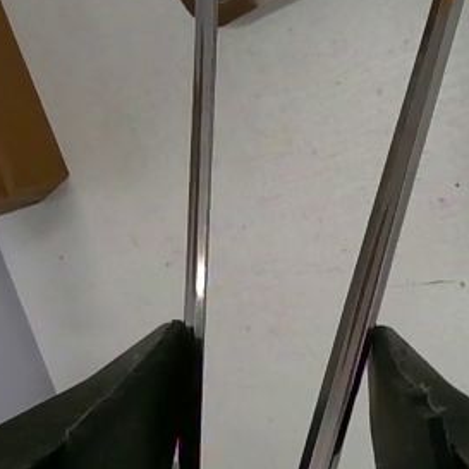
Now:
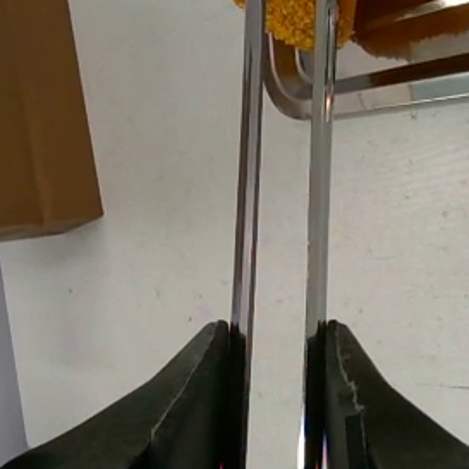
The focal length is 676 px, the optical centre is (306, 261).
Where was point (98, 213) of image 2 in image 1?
[64, 174]
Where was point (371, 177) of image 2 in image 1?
[299, 69]
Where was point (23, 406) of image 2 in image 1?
[50, 374]
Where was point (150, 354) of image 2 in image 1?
[143, 307]
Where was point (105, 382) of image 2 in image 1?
[113, 342]
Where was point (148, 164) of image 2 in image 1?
[94, 110]
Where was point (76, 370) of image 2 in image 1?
[86, 336]
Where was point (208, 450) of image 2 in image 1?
on the gripper
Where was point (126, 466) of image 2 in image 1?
on the gripper
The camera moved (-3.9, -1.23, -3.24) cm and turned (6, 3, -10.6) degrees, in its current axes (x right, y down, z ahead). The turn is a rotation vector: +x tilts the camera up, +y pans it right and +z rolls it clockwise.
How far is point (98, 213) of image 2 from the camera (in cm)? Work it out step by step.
Match in image 1: (64, 174)
Lens distortion: small
Without the rotation = (64, 174) rotated by (-6, -3, 10.6) degrees = (40, 197)
Shift in x = 40 − 98 = -58 px
Pixels from centre = 40 − 306 = -266 px
Depth = (focal length × move right − pixels from centre × move ahead) / shift = (676 × (-3.9) − (-266) × (-3.24)) / (-58) = (-2636.4 − 861.84) / (-58) = -3498.24 / (-58) = 60.3 cm
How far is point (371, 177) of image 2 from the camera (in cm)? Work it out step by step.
Match in image 1: (299, 69)
Lens distortion: small
Without the rotation = (299, 69) rotated by (-6, -3, 10.6) degrees = (293, 142)
Shift in x = 293 − 371 = -78 px
Pixels from centre = 293 − 306 = -13 px
Depth = (focal length × move right − pixels from centre × move ahead) / shift = (676 × (-3.9) − (-13) × (-3.24)) / (-78) = (-2636.4 − 42.12) / (-78) = -2678.52 / (-78) = 34.3 cm
